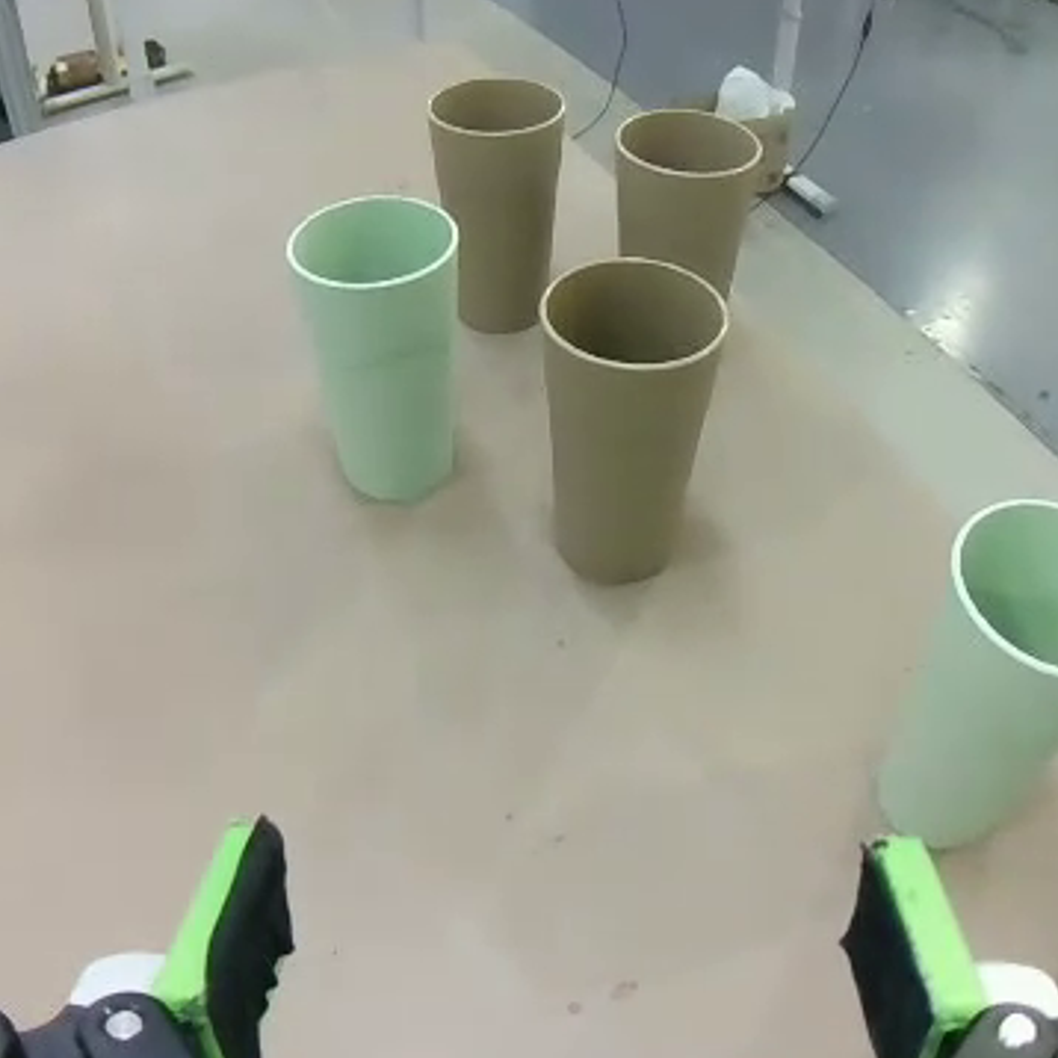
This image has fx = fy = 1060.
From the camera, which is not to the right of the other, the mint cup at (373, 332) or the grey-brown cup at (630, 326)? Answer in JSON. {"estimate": "the mint cup"}
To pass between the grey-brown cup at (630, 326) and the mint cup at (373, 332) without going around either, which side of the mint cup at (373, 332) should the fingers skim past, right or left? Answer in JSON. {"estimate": "right"}
